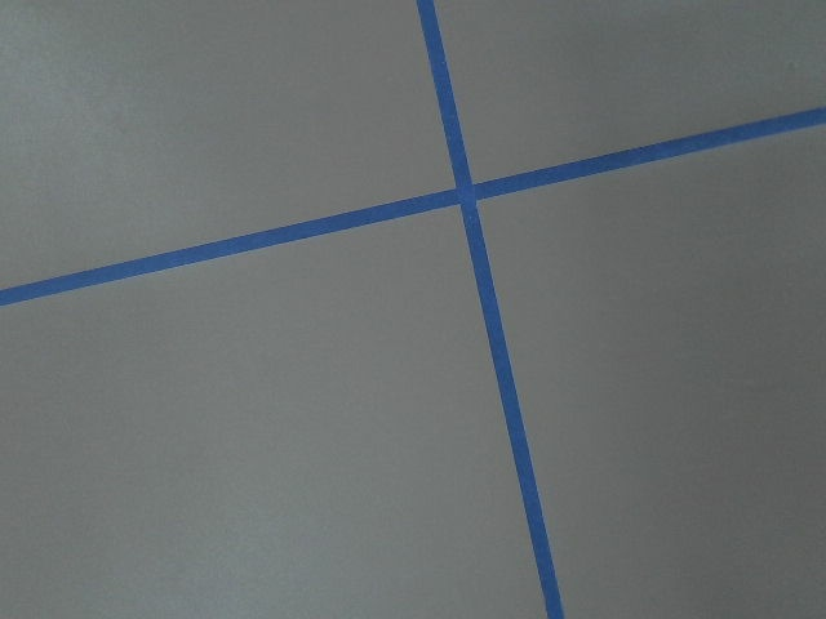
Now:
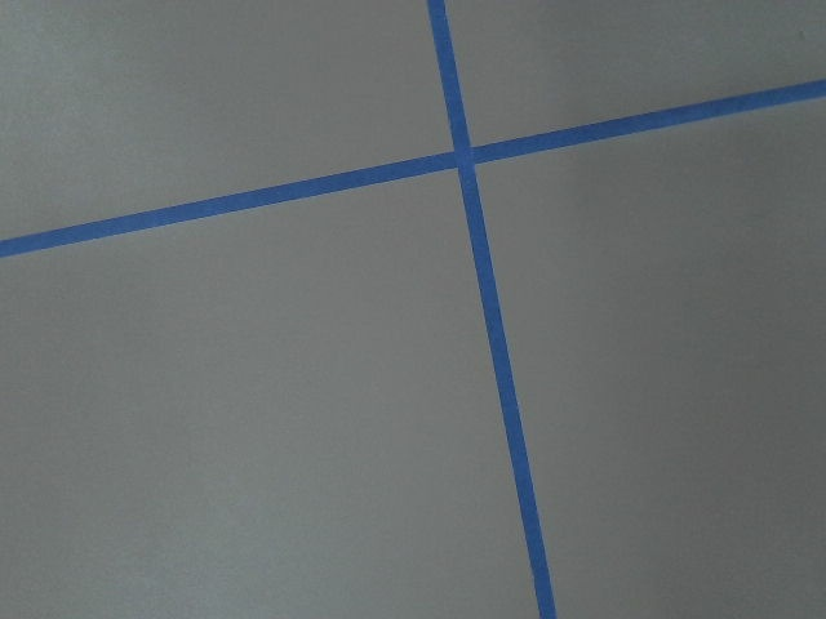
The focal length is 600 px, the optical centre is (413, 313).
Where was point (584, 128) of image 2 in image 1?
[581, 162]
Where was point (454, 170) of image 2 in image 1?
[457, 206]
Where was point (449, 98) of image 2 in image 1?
[451, 138]
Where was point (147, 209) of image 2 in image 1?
[167, 251]
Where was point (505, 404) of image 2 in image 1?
[511, 429]
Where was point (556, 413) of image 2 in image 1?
[562, 437]
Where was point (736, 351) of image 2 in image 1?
[736, 374]
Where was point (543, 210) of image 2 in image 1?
[544, 242]
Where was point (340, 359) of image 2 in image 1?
[351, 389]
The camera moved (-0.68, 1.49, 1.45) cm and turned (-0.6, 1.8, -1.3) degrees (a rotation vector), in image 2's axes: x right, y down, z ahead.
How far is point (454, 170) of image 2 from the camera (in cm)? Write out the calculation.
Match in image 1: (457, 206)
Lens distortion: small
With the camera's turn undone = (457, 206) rotated by (0.6, -1.8, 1.3) degrees = (441, 201)
Parallax in y = 201 - 170 = 31 px
Pixels from centre = 201 - 313 = -112 px
Depth = (focal length × move down - pixels from centre × move ahead) / parallax = (600 × 1.49 - (-112) × 1.45) / 31 = (894 - (-162.4)) / 31 = 1056.4 / 31 = 34.1 cm
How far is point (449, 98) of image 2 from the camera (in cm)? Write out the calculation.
Match in image 1: (451, 138)
Lens distortion: small
With the camera's turn undone = (451, 138) rotated by (0.6, -1.8, 1.3) degrees = (436, 132)
Parallax in y = 132 - 98 = 34 px
Pixels from centre = 132 - 313 = -181 px
Depth = (focal length × move down - pixels from centre × move ahead) / parallax = (600 × 1.49 - (-181) × 1.45) / 34 = (894 - (-262.45)) / 34 = 1156.45 / 34 = 34.0 cm
